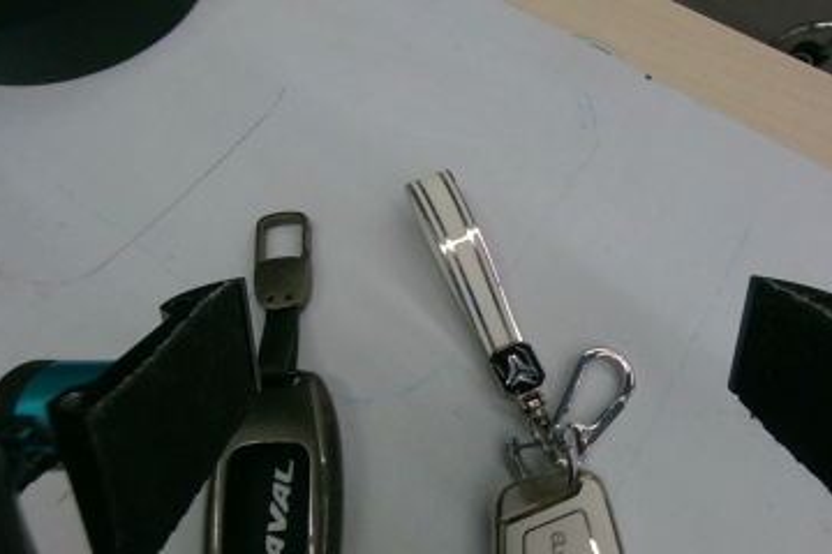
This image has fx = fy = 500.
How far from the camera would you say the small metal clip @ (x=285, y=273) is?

7.3 inches

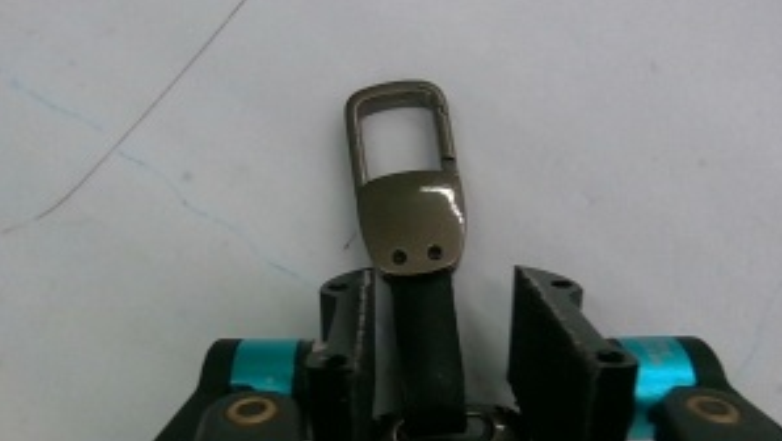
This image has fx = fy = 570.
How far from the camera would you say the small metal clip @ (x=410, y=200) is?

4.3 inches

